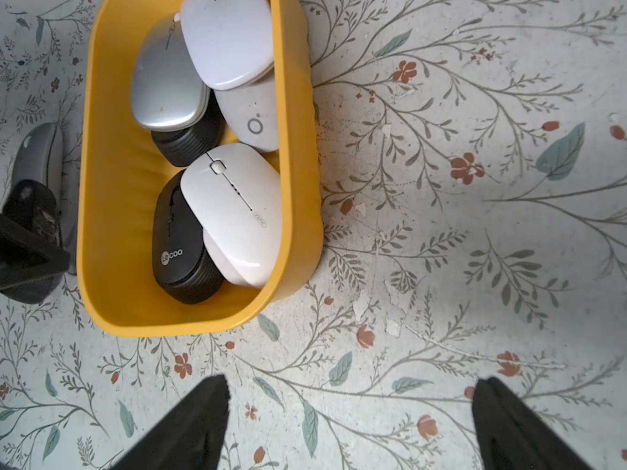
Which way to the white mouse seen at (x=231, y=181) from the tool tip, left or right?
In the photo, the white mouse seen at (x=231, y=181) is found to the left of the gripper.
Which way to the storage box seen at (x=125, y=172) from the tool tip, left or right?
In the photo, the storage box seen at (x=125, y=172) is found to the left of the gripper.
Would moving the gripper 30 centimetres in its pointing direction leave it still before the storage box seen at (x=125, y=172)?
nope
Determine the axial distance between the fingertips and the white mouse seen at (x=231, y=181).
The along-axis distance from the fingertips to the white mouse seen at (x=231, y=181) works out to 12.2 centimetres.
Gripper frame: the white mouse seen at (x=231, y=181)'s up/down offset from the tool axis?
Seen from the wrist camera, the white mouse seen at (x=231, y=181) sits off the gripper axis vertically, at 1.7 centimetres up.
